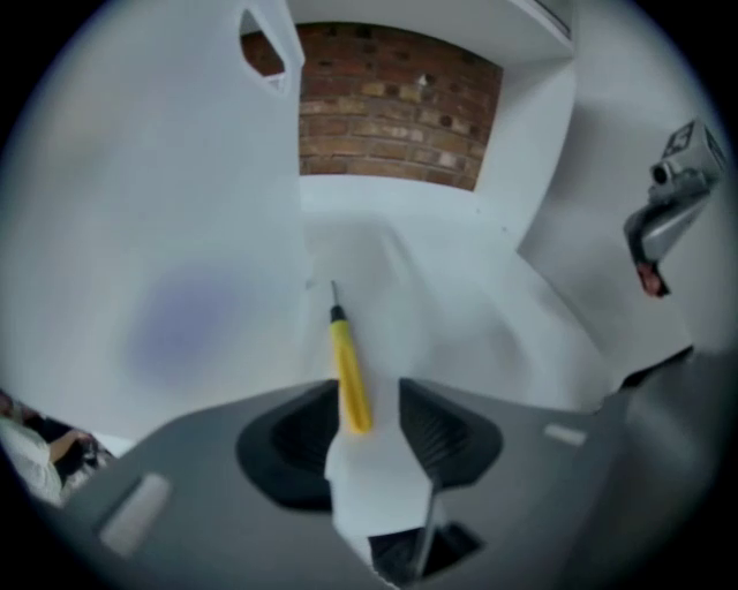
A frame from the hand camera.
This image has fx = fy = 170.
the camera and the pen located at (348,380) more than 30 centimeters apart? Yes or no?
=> no
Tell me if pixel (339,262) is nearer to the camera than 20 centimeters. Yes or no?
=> no
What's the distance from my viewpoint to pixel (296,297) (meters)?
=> 0.197 meters
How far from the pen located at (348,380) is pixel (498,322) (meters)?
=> 0.199 meters
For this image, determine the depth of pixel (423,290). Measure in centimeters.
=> 22.5 centimeters
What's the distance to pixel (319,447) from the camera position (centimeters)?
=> 7.2 centimeters
